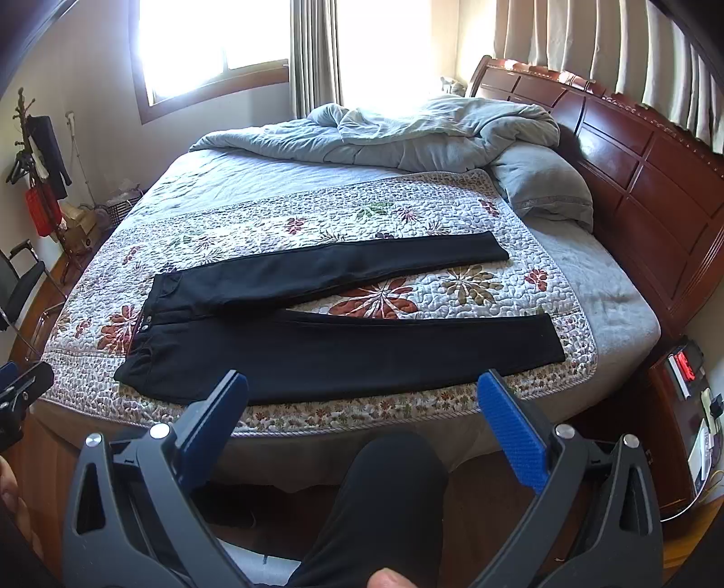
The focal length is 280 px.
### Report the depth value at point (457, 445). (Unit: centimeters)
approximately 46.8 cm

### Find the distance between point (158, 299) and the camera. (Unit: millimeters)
approximately 554 mm

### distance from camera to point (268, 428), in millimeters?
approximately 391 mm

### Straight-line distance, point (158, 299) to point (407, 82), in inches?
approximately 88.6 in

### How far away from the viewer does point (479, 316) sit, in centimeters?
approximately 52.2 cm

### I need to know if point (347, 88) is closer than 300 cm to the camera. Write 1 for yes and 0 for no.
1

